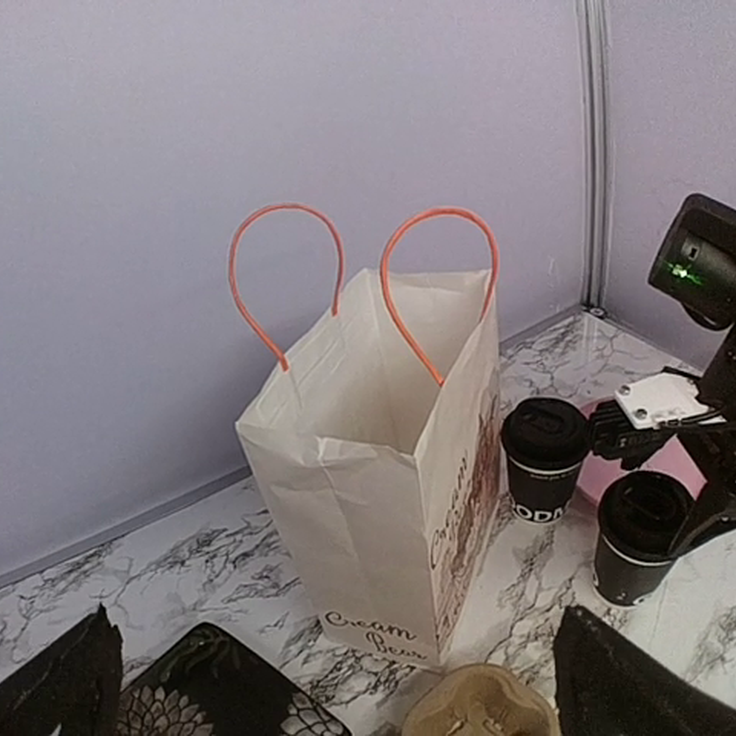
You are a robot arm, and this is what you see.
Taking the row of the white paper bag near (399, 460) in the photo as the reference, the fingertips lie below it.
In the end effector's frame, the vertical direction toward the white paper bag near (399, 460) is down.
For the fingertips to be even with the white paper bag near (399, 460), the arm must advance 14.7cm.
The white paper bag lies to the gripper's right.
